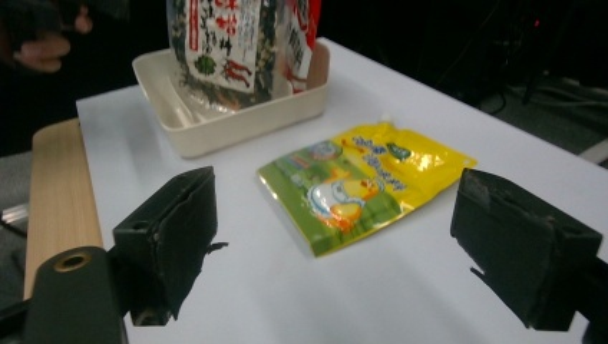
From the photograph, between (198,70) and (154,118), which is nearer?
(198,70)

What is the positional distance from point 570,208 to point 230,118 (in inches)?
14.64

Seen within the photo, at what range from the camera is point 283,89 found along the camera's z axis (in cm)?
39.8

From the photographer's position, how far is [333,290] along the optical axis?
0.835 feet

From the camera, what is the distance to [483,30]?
4.203 ft

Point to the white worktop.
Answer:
(400, 301)

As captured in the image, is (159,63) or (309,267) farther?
(159,63)

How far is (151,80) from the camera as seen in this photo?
1.383 feet

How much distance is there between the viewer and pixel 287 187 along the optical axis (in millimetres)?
319

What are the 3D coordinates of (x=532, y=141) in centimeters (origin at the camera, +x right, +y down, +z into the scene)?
(29.1, -3.8, 39.2)

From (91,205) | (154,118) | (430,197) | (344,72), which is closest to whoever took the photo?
(430,197)

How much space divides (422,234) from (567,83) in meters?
2.06

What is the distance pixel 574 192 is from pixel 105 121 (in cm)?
60.8

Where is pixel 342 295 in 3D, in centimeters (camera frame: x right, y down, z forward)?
(3.1, 10.0, 25.1)

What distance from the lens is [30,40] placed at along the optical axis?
0.33 metres

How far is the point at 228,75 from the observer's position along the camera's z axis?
394 mm

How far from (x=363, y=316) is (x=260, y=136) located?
262 millimetres

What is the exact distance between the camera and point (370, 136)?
38.9cm
